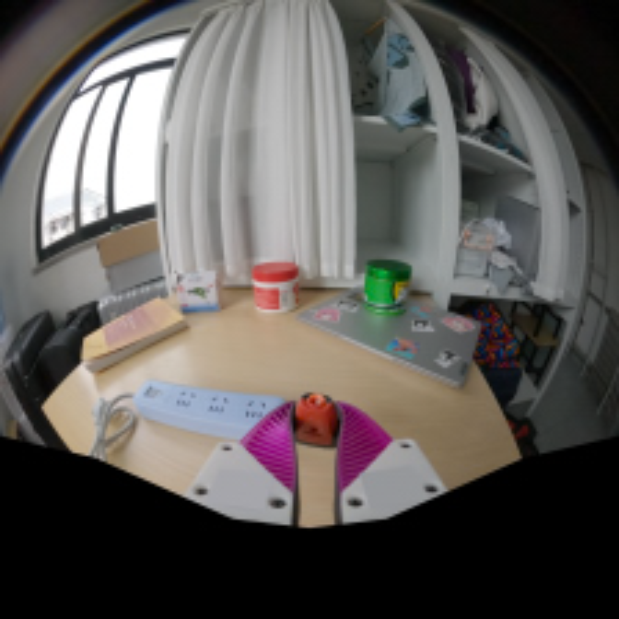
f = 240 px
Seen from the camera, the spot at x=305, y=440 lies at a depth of 12.3 centimetres.
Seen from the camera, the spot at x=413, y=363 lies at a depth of 30.4 centimetres.
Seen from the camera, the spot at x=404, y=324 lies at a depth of 39.9 centimetres.
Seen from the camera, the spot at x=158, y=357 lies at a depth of 34.8 centimetres.
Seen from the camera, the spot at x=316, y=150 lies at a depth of 44.1 centimetres.
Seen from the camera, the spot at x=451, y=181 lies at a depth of 45.3 centimetres.
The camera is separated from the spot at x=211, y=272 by 49.3 centimetres.
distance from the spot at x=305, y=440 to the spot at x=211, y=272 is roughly 45.4 centimetres
